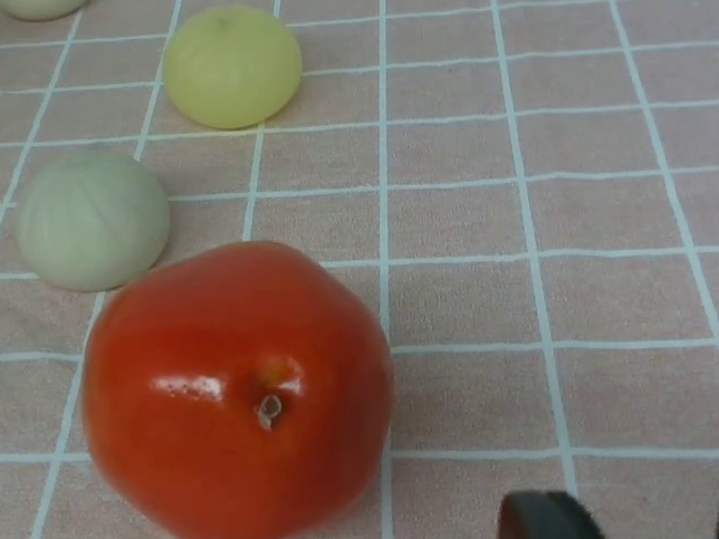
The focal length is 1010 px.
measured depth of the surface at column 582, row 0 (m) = 0.449
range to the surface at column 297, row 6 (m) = 0.471
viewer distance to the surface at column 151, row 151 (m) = 0.397
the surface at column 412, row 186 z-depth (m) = 0.367
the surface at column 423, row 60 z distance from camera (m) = 0.427
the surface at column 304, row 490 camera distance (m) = 0.224
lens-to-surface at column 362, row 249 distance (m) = 0.344
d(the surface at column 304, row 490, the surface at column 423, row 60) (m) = 0.246
